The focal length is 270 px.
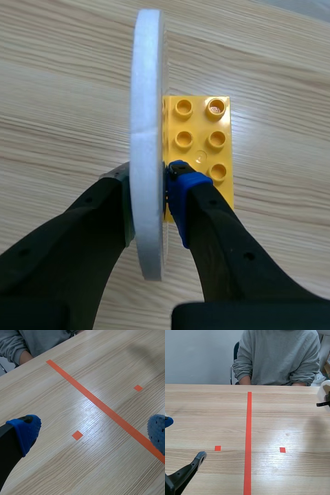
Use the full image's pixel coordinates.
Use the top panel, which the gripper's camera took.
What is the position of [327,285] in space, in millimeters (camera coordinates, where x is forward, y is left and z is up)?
(222, -141, -105)

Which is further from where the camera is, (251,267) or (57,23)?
(57,23)

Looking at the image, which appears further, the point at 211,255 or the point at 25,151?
the point at 25,151

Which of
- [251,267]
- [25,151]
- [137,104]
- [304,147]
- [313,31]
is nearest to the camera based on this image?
[251,267]

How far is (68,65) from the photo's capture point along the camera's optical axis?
0.25 meters

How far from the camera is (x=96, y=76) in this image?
252 mm

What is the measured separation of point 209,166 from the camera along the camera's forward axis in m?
0.15

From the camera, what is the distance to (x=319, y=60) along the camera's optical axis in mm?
283

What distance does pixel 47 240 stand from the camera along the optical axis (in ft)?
0.23

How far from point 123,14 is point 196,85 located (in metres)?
0.10

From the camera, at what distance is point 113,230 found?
0.10 meters

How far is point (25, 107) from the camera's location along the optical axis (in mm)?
238

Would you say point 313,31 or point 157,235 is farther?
point 313,31

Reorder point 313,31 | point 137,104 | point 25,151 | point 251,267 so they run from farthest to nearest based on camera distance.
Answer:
point 313,31 → point 25,151 → point 137,104 → point 251,267

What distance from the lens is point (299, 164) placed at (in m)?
0.25

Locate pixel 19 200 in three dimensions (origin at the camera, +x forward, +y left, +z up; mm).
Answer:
(217, 113, -28)

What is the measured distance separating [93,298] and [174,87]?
207 mm

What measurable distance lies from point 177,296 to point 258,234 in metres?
0.09

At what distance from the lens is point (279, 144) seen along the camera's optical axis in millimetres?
254

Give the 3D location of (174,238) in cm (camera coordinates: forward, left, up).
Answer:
(21.9, -0.8, -5.9)

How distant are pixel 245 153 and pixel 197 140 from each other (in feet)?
0.38

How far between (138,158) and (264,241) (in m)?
0.19

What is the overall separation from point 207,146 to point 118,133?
0.373 ft
